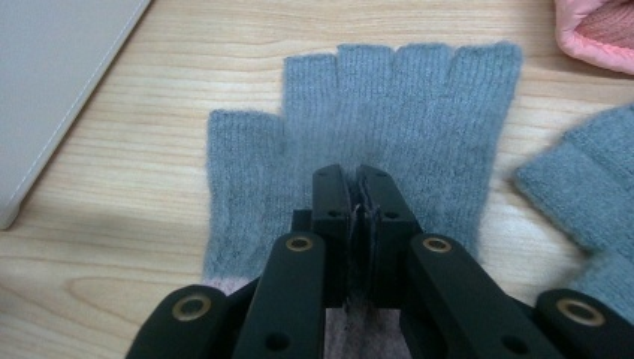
Prompt: Does point (370, 166) appear closer to the camera than the white open box at (51, 74) in this picture?
Response: yes

Prompt: Does point (151, 18) appear closer to the camera than point (382, 340) in this picture?
Response: no

Prompt: Does point (358, 163) appear closer to the camera than point (183, 223) in this picture?
Response: yes

Prompt: Does point (36, 93) appear closer to the camera than point (368, 223) in this picture?
Response: no

Prompt: How far from the white open box at (51, 74) is point (151, 18)? Tell me briefly.
Response: ~6.9 centimetres

Prompt: Between point (370, 166) and point (36, 93), what's the distance? Answer in a sentence.
Response: The distance is about 14.3 centimetres.

